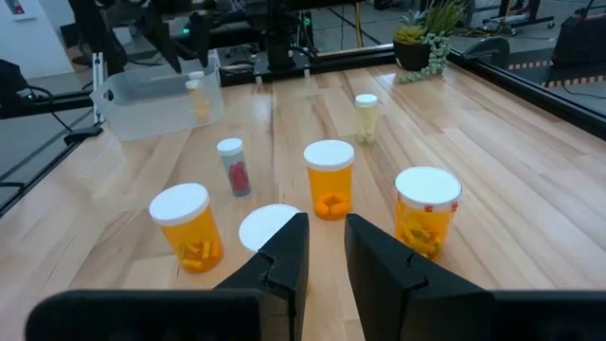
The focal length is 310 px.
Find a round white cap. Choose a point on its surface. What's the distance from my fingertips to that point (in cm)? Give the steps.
Where the fingertips would meet: pixel (329, 224), depth ≈ 10.9 cm
Round white cap: pixel (268, 218), depth ≈ 20.8 cm
Ahead = object depth - fingertip depth = 20.8 - 10.9 = 9.9 cm
Right of the fingertips ≈ -3.1 cm
Down from the fingertips ≈ 1.2 cm
Straight-line distance = sqrt(ahead^2 + right^2 + down^2) = sqrt(9.9^2 + (-3.1)^2 + 1.2^2) = 10.4 cm
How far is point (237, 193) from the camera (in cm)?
34.9
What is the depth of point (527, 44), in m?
3.700
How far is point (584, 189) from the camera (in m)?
0.301
